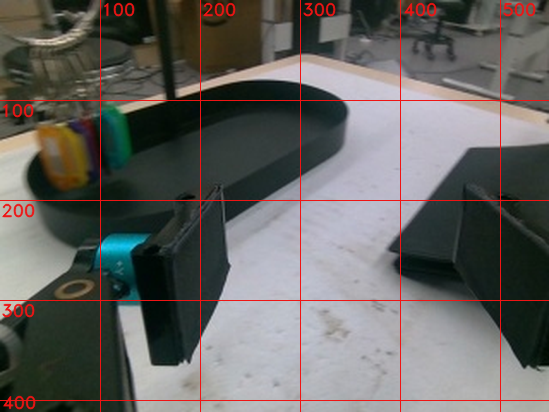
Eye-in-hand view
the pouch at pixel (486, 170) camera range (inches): 11.6
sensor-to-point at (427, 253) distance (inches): 8.7
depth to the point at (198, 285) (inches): 3.4
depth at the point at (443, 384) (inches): 6.8
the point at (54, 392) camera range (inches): 1.9
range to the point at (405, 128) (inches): 16.2
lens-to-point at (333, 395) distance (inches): 6.7
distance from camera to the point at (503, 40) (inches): 141.5
